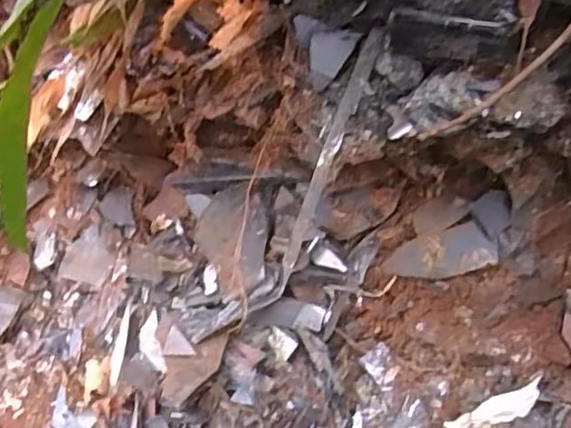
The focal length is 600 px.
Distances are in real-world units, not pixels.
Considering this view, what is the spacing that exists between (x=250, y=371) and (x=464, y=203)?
320 millimetres

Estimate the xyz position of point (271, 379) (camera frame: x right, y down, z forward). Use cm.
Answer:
(-1.6, 19.5, 70.9)

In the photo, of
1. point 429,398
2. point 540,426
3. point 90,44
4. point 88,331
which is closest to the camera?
point 540,426

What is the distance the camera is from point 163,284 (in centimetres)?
76.1

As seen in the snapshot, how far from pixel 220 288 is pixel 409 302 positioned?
237mm

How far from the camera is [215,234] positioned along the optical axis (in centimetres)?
79.8

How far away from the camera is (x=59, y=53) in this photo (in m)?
0.742

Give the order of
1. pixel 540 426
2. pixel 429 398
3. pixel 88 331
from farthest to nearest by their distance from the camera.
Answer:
pixel 88 331, pixel 429 398, pixel 540 426

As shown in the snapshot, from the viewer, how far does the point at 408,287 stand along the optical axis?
0.686 metres

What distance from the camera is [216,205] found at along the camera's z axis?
2.685ft

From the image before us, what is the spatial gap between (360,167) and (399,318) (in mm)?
183

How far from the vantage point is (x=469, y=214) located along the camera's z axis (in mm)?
714

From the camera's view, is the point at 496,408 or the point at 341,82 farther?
the point at 341,82

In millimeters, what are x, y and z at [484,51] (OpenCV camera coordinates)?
(169, -138, 514)

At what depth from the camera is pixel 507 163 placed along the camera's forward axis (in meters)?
0.622

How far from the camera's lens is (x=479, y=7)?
1.657ft

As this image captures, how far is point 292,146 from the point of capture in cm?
71.5

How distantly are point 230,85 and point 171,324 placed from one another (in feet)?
1.000

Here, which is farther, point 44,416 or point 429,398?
point 44,416

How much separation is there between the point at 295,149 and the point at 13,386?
1.600 ft

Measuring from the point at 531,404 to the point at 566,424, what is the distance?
0.116ft

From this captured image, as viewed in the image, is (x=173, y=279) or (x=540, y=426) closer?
(x=540, y=426)

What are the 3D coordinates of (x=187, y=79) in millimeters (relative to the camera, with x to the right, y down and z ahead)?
(-123, -168, 750)
